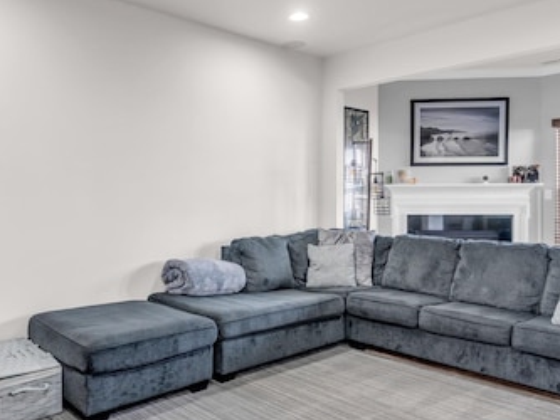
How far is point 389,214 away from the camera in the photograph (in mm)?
6672

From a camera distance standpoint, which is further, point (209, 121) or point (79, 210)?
point (209, 121)

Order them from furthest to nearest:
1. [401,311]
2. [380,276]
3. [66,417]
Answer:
[380,276] → [401,311] → [66,417]

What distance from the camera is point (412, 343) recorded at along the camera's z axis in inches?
158

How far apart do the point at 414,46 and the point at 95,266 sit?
351cm

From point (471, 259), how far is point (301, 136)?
6.57 ft

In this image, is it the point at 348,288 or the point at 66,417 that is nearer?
the point at 66,417

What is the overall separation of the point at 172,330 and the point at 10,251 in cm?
117

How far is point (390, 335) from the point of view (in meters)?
4.12

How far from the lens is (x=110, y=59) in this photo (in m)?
3.59

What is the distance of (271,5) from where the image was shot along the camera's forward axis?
13.2 feet

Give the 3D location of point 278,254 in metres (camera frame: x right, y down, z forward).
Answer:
(-0.04, 0.39, 4.51)

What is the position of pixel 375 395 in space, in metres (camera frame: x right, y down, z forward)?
(0.56, 1.14, 3.32)

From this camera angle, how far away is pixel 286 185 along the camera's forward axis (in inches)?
206

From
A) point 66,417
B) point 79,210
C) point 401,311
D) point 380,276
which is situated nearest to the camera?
point 66,417

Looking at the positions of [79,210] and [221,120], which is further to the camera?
[221,120]

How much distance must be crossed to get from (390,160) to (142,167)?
3.86 meters

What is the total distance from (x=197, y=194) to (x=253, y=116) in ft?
3.34

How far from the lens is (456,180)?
6847 mm

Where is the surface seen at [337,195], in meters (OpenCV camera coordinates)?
(0.56, -0.15, 5.58)

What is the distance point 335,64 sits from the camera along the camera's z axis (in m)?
5.59

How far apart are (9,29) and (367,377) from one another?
10.8 ft

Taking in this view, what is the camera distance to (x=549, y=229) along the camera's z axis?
6.80 meters
